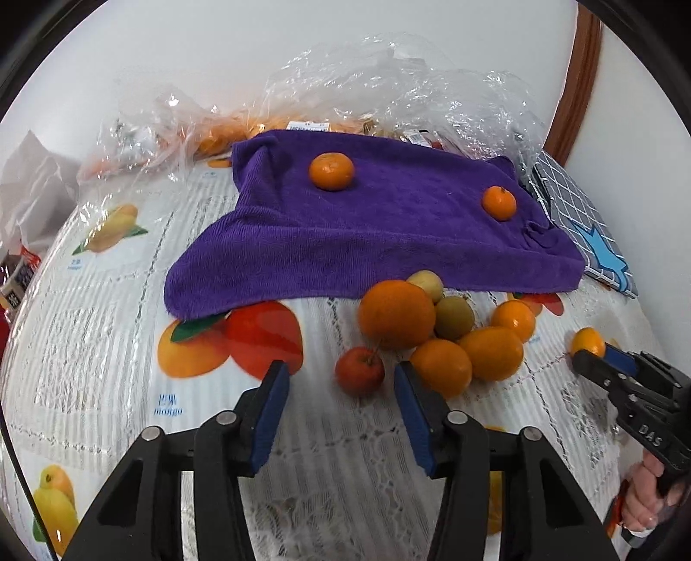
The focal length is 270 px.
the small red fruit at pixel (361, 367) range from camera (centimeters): 12
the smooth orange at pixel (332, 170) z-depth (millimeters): 217
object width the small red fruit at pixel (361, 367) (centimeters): 2
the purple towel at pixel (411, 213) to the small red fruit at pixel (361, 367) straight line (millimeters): 169
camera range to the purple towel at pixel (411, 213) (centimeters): 23
